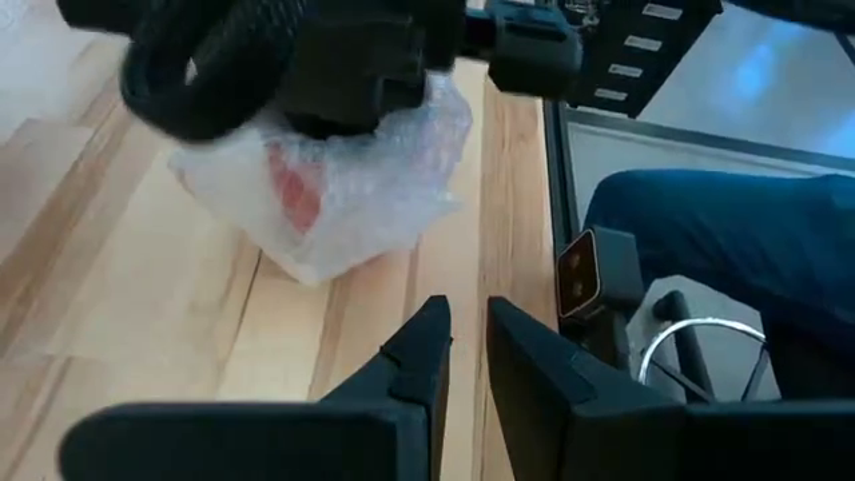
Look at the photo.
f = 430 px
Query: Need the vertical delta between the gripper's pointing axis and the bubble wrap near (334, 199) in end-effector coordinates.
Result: Up 10 millimetres
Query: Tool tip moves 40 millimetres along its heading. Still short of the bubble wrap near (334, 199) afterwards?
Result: Yes
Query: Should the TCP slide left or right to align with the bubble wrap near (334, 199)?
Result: Left
